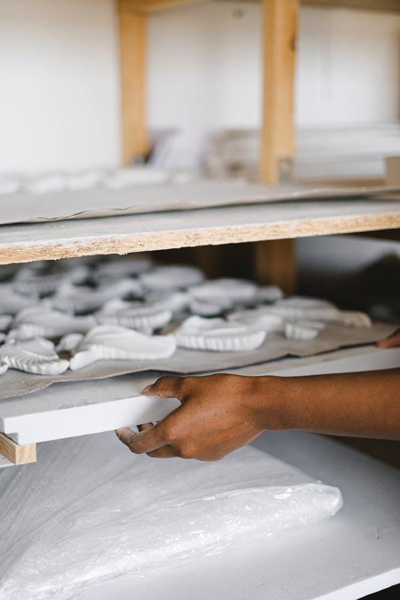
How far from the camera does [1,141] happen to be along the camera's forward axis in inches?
90.0

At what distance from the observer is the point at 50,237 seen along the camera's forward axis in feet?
3.07

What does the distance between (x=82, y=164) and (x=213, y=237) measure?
60.9 inches

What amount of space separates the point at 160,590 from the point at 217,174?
1.52 meters

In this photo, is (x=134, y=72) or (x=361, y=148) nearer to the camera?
(x=361, y=148)

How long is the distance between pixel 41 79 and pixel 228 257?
0.91 metres

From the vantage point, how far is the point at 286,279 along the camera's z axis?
1909 mm

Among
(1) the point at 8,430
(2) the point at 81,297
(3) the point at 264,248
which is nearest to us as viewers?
(1) the point at 8,430

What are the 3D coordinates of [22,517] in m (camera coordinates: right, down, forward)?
(-0.27, 0.33, 1.03)

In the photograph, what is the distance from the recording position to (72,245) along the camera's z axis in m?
0.93

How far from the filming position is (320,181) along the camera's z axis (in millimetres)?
1899

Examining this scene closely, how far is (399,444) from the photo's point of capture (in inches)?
63.4

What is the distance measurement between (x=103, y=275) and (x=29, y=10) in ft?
3.53

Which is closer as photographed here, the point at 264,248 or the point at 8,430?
the point at 8,430

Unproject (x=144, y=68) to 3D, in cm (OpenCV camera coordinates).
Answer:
(-20, -84, 248)

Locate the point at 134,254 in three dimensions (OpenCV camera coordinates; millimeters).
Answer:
(-233, -160, 2404)

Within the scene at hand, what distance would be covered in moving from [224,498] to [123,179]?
1.08 meters

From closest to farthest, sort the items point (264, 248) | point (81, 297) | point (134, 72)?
point (81, 297)
point (264, 248)
point (134, 72)

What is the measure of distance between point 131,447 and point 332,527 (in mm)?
374

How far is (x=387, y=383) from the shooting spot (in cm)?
91

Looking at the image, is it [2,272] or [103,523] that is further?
[2,272]

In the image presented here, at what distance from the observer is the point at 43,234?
0.96 meters

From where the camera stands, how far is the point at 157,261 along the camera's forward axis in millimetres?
2270
